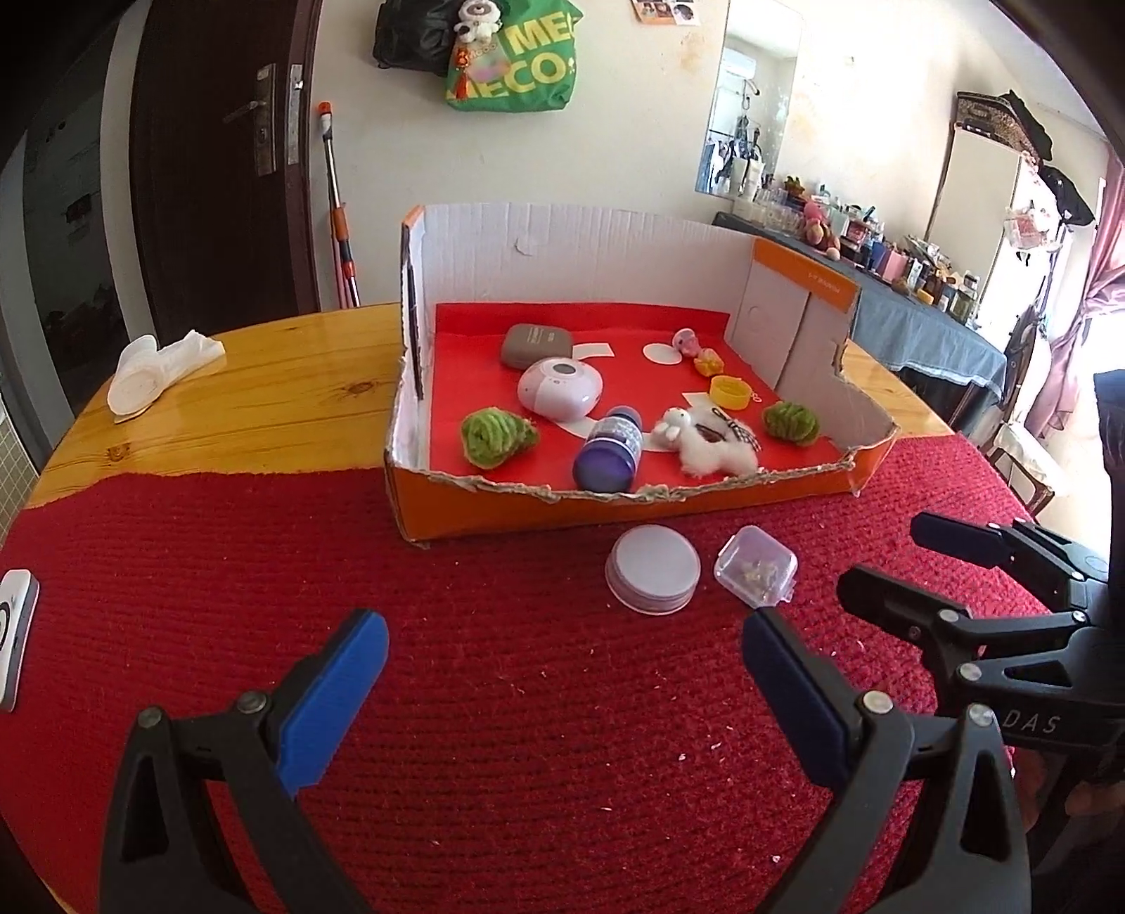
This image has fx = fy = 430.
**As the camera sees it, how much left or right, up or down, and forward or back does the round white tin at (653, 567) need to travel to get to the purple bottle at (607, 452)?
a) left: 1 inch, then down: 2 inches, then forward: 0 inches b) left: 1 inch, then up: 2 inches, then forward: 0 inches**
b

**Is the pink round case at (560, 381) more than 4 inches wide?
a) Yes b) No**
b

**Given the pink round case at (560, 381), is the round white tin at (653, 567) down or up from it in the picture?
a) down b) up**
a

**Along the camera's axes, how far is it from the pink round case at (560, 381) to the white plush at (706, 446) in each of left/right, up/down and forward/back?
a) right: 3 inches, then up: 1 inch, then back: 1 inch b) right: 3 inches, then down: 1 inch, then back: 1 inch c) left: 3 inches, then down: 1 inch, then back: 1 inch d) left: 3 inches, then up: 1 inch, then back: 1 inch**
b

